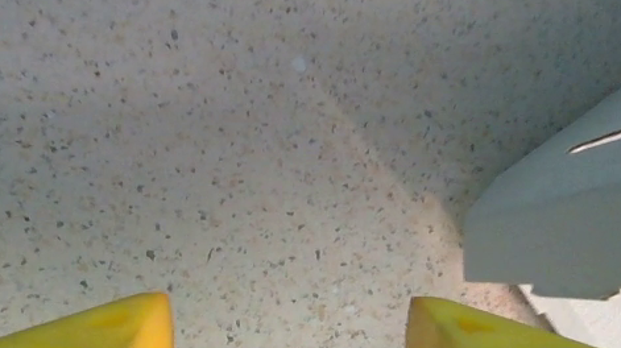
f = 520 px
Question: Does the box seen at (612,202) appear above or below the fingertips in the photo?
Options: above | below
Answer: above

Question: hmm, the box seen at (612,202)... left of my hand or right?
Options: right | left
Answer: right

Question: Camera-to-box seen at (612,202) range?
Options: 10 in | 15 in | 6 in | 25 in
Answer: 6 in

